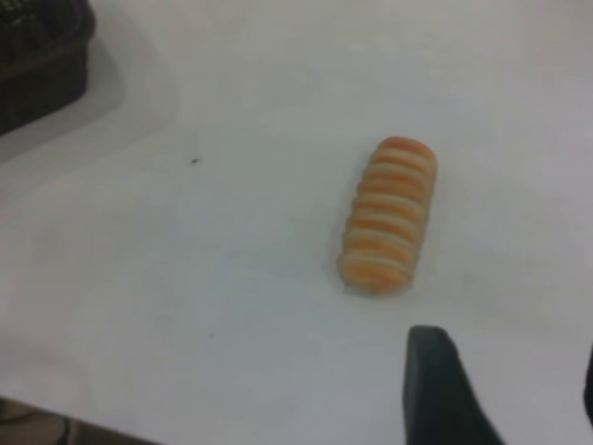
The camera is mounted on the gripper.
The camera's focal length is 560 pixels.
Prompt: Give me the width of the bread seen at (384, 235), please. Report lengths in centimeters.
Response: Approximately 6.0 centimetres.

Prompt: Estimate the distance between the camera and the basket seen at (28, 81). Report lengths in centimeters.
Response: Approximately 49.1 centimetres.

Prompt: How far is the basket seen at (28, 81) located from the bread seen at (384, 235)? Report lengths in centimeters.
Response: Approximately 33.1 centimetres.

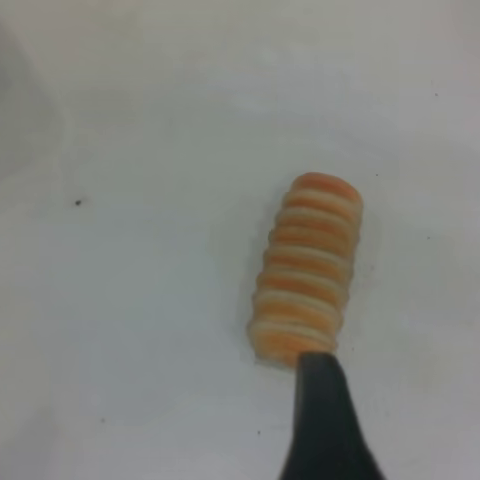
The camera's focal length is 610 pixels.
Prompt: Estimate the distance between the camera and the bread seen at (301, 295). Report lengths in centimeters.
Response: Approximately 40.0 centimetres.

